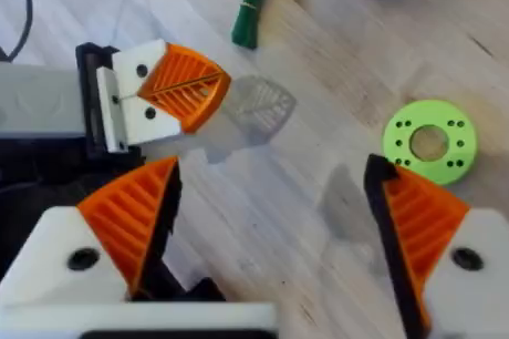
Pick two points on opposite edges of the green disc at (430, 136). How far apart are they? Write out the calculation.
Actual size ≈ 8.5 cm
Edge pixels: (392, 118), (474, 158)
Apparent size = sqrt((474 - 392)^2 + (158 - 118)^2) = 91 px
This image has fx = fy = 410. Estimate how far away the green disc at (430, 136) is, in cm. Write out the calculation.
Depth = focal length * actual size / apparent size = 410 * 8.5 / 91 = 38.3 cm
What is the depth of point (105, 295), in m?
0.151
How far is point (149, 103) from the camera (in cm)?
33.5
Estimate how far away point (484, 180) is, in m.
0.403
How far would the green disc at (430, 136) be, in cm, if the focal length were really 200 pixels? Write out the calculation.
Depth = focal length * actual size / apparent size = 200 * 8.5 / 91 = 18.7 cm
